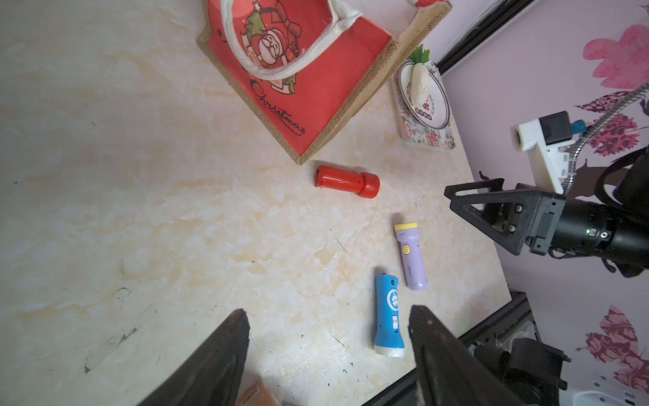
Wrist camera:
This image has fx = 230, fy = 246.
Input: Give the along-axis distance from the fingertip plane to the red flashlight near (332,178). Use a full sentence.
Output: For the fingertips to be even with the red flashlight near (332,178), the arm must advance 30.1 cm.
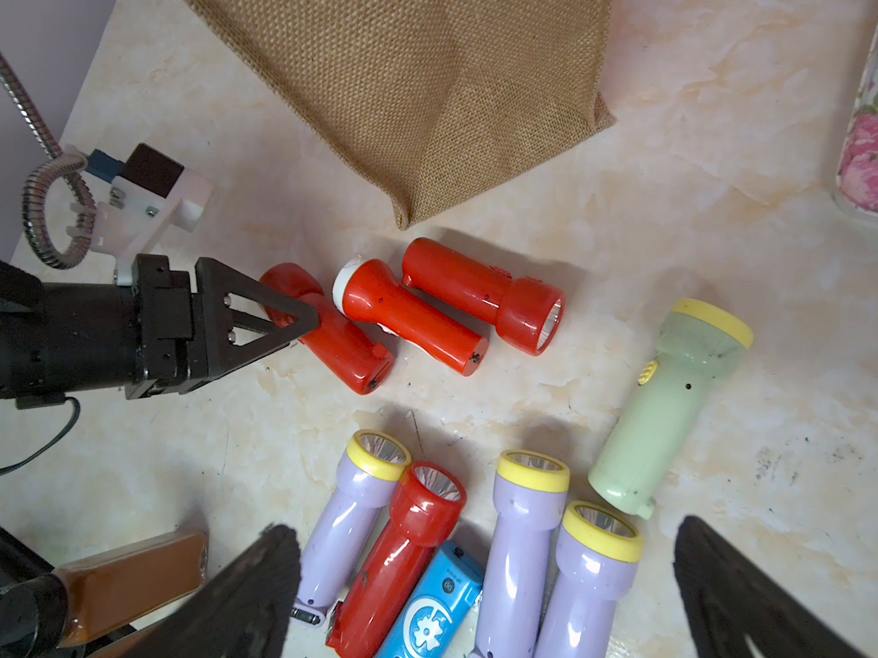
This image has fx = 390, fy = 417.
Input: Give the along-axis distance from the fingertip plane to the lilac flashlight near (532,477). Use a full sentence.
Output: For the fingertips to be even with the lilac flashlight near (532,477), the arm must advance 10.4 cm.
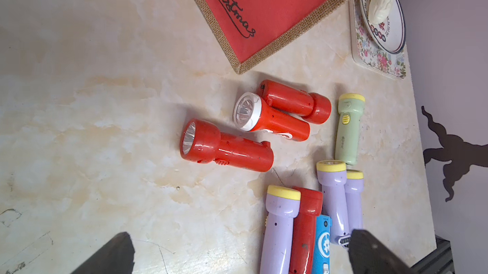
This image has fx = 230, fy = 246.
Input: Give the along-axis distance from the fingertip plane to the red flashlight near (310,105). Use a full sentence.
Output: For the fingertips to be even with the red flashlight near (310,105), the arm must advance 26.2 cm.
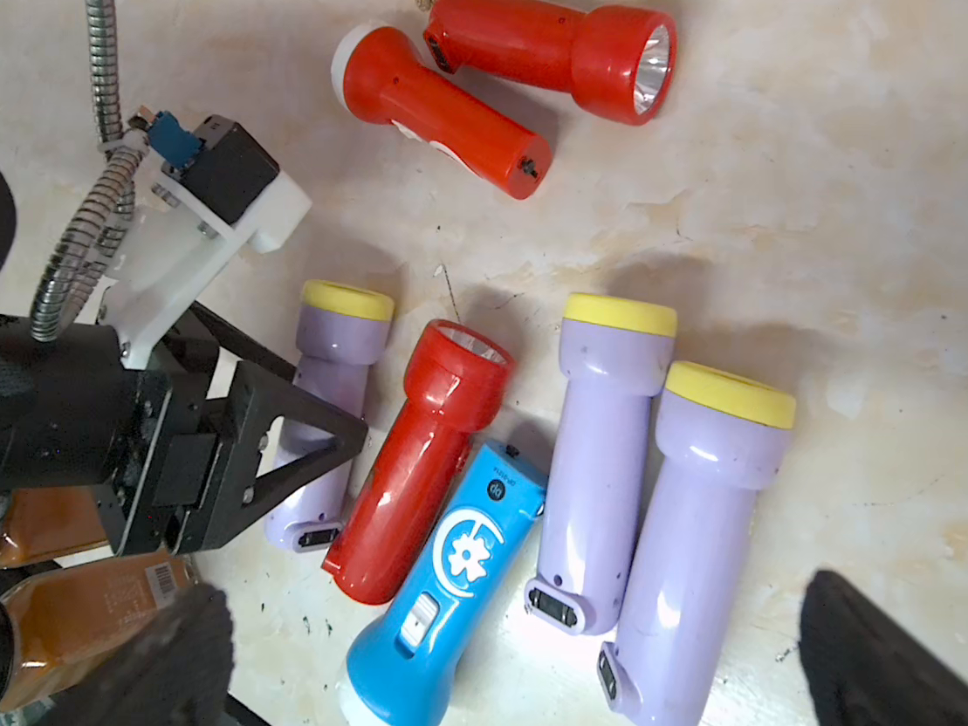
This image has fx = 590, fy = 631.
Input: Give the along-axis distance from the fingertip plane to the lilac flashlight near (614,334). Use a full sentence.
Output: For the fingertips to be even with the lilac flashlight near (614,334), the arm must advance 13.0 cm.
